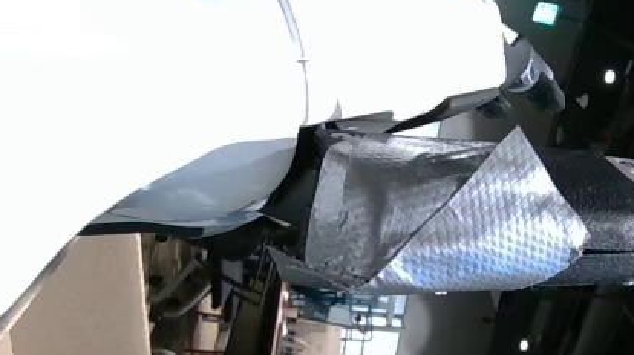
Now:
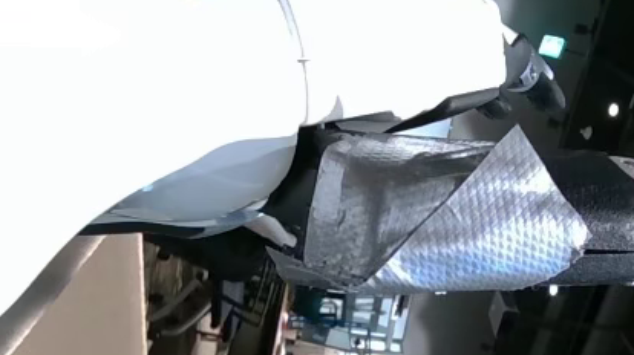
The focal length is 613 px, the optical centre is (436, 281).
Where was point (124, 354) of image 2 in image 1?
[126, 332]
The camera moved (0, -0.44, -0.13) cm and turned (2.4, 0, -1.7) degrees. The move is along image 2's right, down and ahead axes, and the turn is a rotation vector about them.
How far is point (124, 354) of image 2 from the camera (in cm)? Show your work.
Same point in image 1: (126, 332)
Lens distortion: small
With the camera's turn undone = (126, 332) rotated by (-2.4, 0, 1.7) degrees = (123, 349)
Disparity in y = 349 - 354 = -5 px, too small to triangulate
Depth ≈ 42.5 cm
